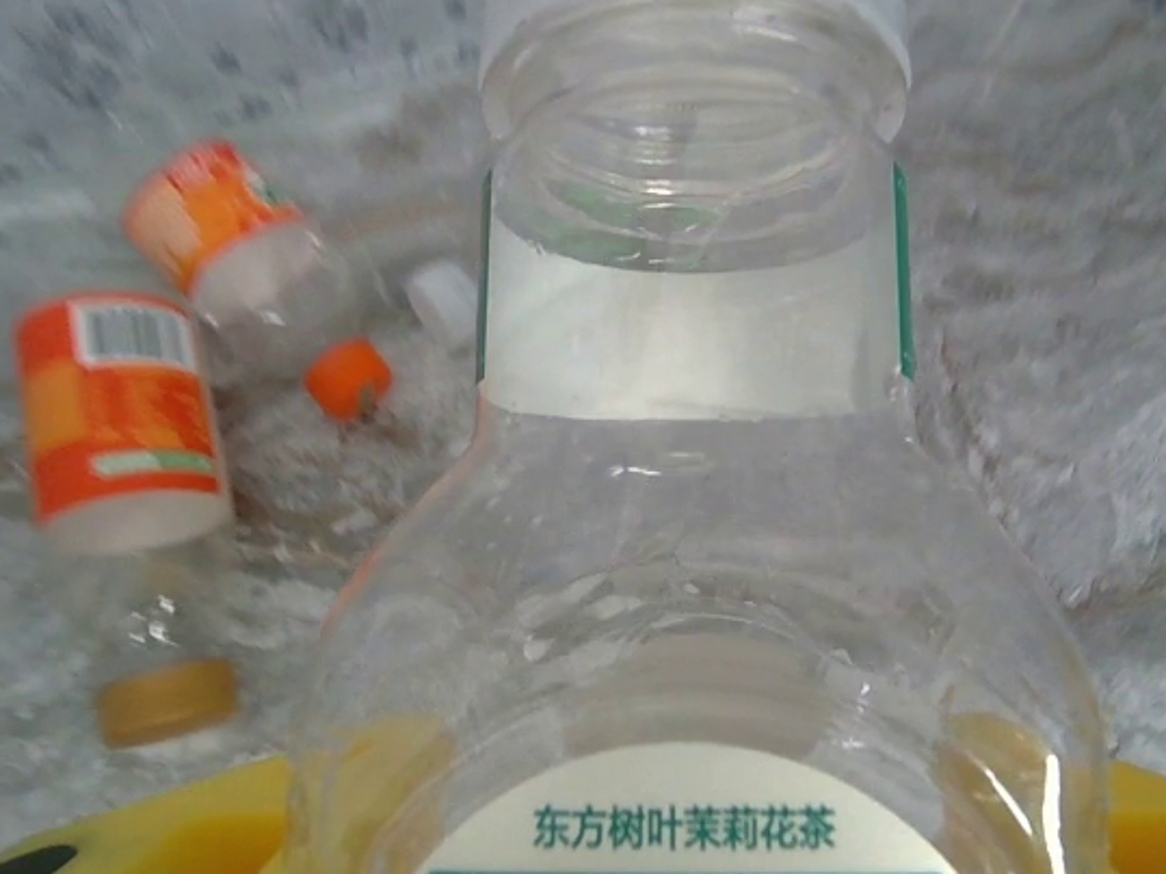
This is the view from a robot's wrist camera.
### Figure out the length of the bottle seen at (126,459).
Around 15.5cm, longest side.

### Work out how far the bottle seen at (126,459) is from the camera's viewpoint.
27.2cm.

